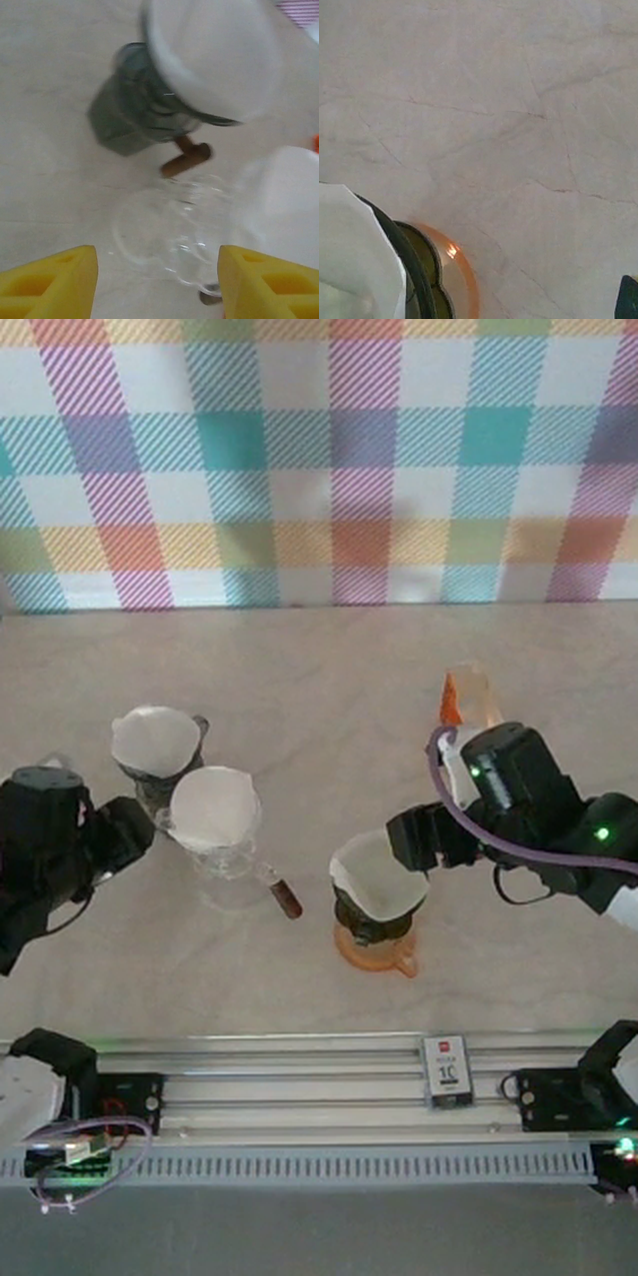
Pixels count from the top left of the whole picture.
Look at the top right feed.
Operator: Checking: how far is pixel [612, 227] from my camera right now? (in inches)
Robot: About 11.9 in
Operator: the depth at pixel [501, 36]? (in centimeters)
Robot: About 34.0 cm
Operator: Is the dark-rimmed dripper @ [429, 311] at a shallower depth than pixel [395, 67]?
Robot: Yes
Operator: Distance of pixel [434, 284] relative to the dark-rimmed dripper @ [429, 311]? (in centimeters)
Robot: About 6.9 cm
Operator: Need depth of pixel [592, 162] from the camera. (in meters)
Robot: About 0.313 m
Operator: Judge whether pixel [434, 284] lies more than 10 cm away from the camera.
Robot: Yes
